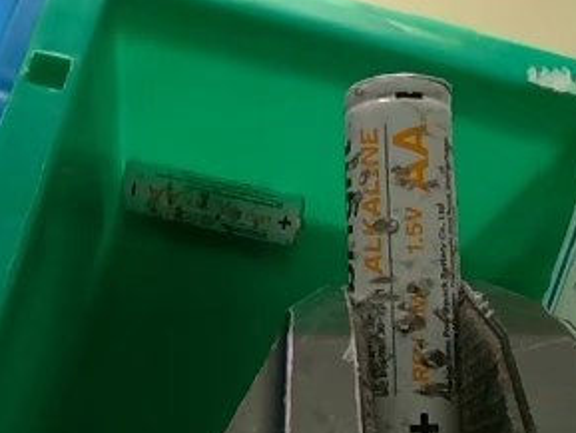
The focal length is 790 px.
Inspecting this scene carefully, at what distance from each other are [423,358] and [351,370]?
2.2 cm

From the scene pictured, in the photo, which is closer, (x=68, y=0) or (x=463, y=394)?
(x=463, y=394)

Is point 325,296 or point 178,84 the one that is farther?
point 178,84

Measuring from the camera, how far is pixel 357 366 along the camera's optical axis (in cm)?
7.4

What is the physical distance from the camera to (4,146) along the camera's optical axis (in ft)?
0.442

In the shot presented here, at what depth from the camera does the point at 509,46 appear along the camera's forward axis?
0.163m

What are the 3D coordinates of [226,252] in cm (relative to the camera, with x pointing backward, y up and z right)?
(-21.0, -1.0, -1.6)

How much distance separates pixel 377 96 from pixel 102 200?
0.102m

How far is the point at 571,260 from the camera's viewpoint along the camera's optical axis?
15.8cm

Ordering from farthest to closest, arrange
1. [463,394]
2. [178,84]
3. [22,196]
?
[178,84], [22,196], [463,394]

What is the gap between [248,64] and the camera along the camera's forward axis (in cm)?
16.4

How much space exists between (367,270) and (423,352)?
0.47 inches

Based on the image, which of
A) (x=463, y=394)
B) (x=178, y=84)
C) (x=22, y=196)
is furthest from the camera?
(x=178, y=84)

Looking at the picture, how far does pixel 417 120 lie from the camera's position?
0.335 ft

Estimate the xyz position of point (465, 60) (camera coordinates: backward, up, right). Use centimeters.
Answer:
(-15.9, 3.1, 3.5)

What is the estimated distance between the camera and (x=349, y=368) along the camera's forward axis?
7.3cm

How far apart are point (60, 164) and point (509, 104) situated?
0.091 metres

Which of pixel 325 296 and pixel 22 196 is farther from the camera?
pixel 22 196

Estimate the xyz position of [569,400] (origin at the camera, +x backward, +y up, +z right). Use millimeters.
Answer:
(-68, -16, 25)

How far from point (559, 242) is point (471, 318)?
0.085 metres

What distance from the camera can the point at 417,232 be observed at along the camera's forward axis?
9.8 centimetres

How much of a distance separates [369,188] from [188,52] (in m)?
0.076

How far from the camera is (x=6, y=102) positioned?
0.139 m
